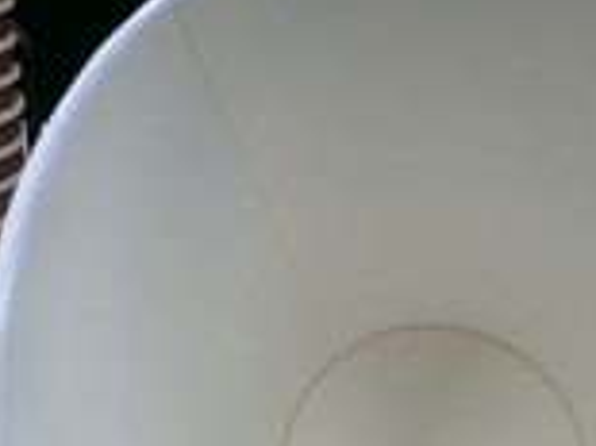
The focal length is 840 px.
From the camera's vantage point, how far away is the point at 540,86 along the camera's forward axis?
9.5 centimetres

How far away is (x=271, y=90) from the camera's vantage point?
0.103 m

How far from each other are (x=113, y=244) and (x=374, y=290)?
0.201ft

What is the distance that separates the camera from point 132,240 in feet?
0.316

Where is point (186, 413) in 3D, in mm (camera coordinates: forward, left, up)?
(113, 15, -26)

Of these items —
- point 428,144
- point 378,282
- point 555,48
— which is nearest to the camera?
point 555,48

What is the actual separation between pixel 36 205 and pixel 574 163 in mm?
62

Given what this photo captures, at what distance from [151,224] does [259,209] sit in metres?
0.023

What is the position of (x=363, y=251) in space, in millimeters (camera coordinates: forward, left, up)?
(137, -11, -5)

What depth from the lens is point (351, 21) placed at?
0.096 meters

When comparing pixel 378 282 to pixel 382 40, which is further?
pixel 378 282

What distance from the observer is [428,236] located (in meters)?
0.132

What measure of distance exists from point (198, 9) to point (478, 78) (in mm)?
34

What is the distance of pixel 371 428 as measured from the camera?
14.6cm

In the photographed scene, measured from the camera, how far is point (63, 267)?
8.8 cm

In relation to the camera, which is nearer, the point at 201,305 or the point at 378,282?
the point at 201,305

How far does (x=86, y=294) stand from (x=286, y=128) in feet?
0.115

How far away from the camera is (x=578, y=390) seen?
124 mm

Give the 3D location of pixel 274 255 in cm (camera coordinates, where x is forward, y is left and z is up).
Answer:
(12.8, 0.3, -0.5)

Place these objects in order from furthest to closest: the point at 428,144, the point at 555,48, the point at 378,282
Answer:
the point at 378,282 → the point at 428,144 → the point at 555,48

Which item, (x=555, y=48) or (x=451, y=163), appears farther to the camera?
(x=451, y=163)

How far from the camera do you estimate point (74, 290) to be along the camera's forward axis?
9.0 cm
